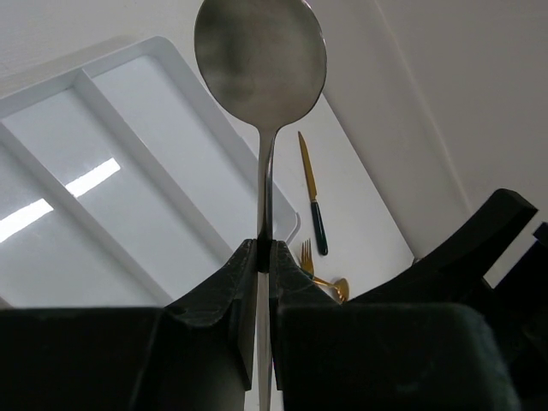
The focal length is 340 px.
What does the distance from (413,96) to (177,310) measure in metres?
0.554

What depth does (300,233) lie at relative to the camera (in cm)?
48.0

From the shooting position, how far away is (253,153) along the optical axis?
0.397m

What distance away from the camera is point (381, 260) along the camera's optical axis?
0.618 meters

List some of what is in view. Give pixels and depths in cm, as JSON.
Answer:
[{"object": "white tray", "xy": [128, 163], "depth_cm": 32.4}, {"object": "silver spoon", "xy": [259, 60], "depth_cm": 10.8}]

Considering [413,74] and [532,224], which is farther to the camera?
[532,224]

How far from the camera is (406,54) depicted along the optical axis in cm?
49.7

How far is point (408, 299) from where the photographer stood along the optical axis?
18.3cm

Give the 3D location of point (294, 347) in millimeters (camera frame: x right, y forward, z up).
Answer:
(2, 31, -13)

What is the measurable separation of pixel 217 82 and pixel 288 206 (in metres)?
0.312

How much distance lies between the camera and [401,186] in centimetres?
64.0

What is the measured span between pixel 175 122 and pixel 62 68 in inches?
4.44

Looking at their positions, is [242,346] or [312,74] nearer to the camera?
[242,346]

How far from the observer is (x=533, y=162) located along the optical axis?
504 millimetres

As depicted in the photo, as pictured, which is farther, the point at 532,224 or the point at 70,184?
the point at 532,224

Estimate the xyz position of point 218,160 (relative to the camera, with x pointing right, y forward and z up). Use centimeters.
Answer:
(-6.9, 40.1, 6.0)

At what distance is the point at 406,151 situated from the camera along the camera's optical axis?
0.593m

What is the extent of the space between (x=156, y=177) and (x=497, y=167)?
1.694 feet
